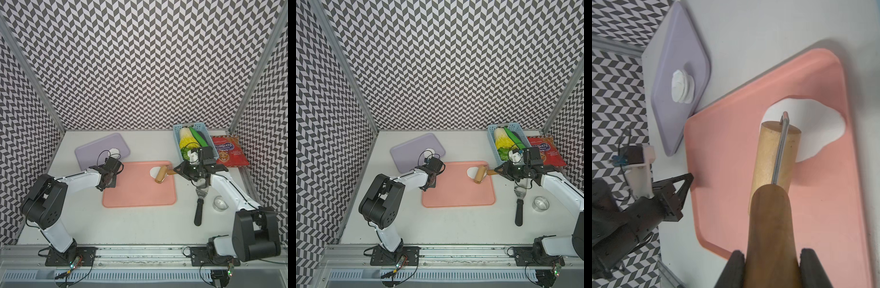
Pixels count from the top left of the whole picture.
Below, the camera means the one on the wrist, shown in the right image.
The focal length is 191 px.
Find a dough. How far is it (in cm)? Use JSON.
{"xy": [814, 128], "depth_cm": 22.3}
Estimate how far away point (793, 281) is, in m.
0.069
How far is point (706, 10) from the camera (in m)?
0.387
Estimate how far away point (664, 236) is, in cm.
64.7
